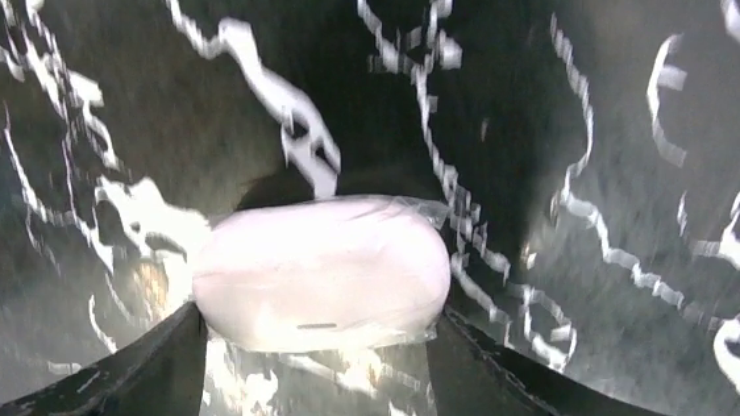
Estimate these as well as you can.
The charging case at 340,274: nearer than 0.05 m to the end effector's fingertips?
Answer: yes
